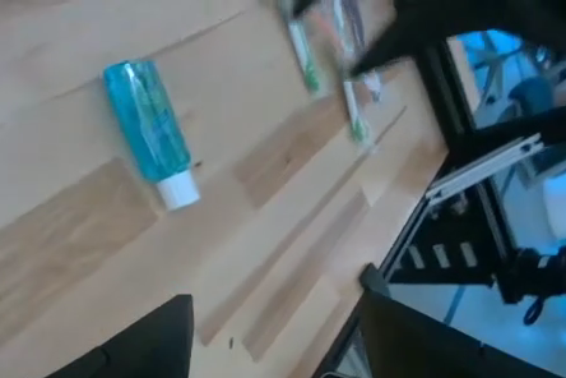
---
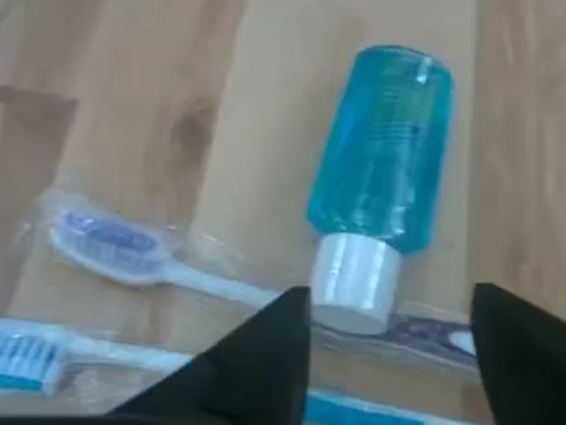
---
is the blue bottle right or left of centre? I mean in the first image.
left

